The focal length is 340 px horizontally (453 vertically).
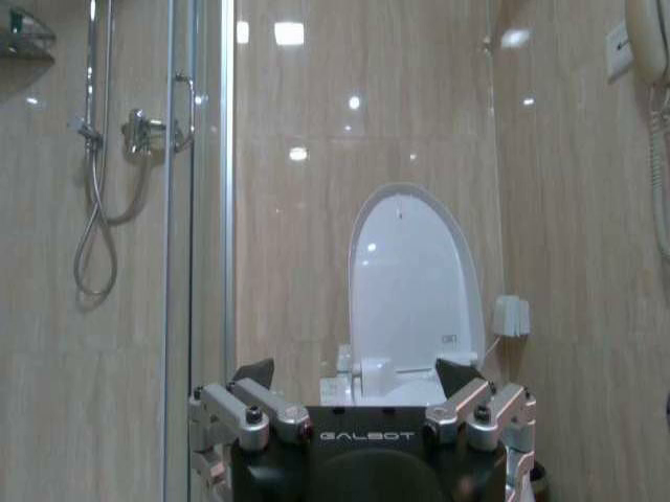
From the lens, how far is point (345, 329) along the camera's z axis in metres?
1.279

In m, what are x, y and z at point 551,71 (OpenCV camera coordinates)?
(0.686, -0.447, 1.092)

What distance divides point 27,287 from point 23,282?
0.057 feet

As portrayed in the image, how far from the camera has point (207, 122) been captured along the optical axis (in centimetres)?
124.2

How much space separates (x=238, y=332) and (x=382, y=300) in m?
0.556

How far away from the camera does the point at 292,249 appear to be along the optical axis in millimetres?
1292

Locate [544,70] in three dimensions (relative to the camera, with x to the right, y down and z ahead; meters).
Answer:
(0.683, -0.460, 1.119)

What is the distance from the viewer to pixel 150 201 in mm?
1246

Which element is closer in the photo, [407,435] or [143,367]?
[407,435]

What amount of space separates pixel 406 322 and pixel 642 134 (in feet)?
2.186

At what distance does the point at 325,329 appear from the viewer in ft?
4.173

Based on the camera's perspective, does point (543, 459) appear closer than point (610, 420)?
No

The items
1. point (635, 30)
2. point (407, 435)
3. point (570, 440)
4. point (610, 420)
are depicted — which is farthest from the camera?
point (570, 440)

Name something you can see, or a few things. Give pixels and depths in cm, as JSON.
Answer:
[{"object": "toilet", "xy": [356, 378], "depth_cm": 96.7}]

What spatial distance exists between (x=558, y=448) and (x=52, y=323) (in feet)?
5.602

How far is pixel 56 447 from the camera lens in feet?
3.722

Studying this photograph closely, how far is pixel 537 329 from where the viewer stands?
1.158 meters

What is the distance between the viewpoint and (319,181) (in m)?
1.328
